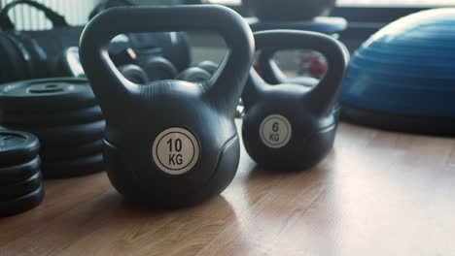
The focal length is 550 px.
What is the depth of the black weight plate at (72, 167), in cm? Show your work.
Opposite edges: (41, 170), (103, 163)
Real size ≈ 9.3 cm
Apparent size = √((103 - 41)² + (170 - 163)²) = 62 px
Distance = focal length · real size / apparent size = 550 · 9.3 / 62 = 82.5 cm
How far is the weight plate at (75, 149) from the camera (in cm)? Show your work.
Opposite edges: (40, 155), (101, 146)
Real size ≈ 9.1 cm
Apparent size = √((101 - 40)² + (155 - 146)²) = 62 px
Distance = focal length · real size / apparent size = 550 · 9.1 / 62 = 80.7 cm
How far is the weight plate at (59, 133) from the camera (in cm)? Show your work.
Opposite edges: (13, 129), (104, 121)
Real size ≈ 13.3 cm
Apparent size = √((104 - 13)² + (129 - 121)²) = 91 px
Distance = focal length · real size / apparent size = 550 · 13.3 / 91 = 80.4 cm
